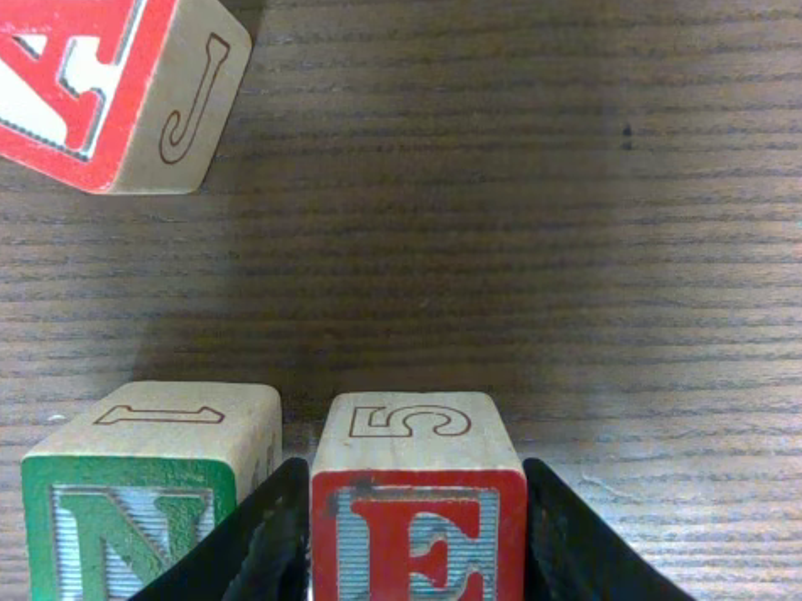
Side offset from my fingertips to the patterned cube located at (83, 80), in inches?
Should be 1.5 inches left.

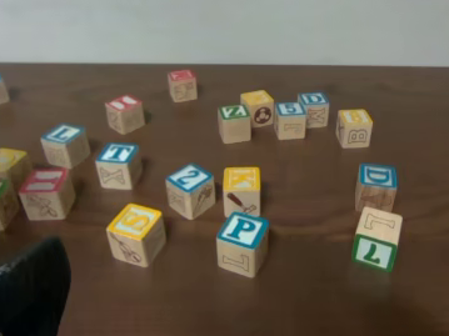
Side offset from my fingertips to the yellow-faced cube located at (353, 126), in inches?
Should be 3.5 inches right.

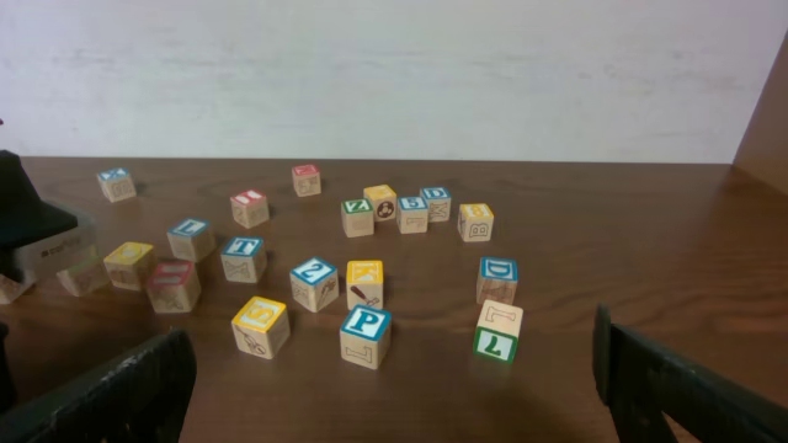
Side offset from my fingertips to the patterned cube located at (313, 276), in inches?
Should be 2.6 inches left.

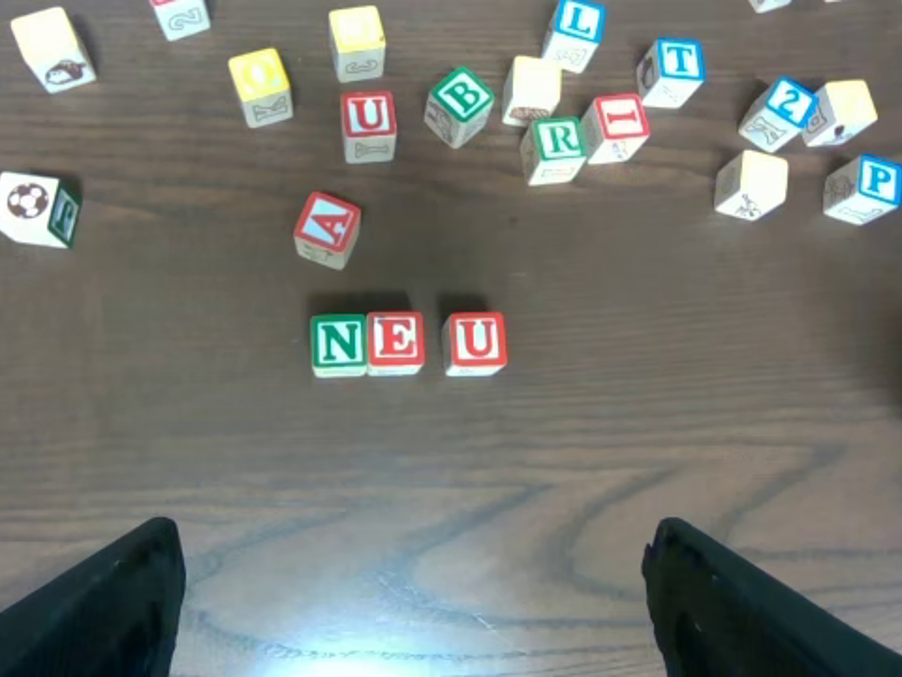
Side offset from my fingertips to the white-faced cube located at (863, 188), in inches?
Should be 11.3 inches right.

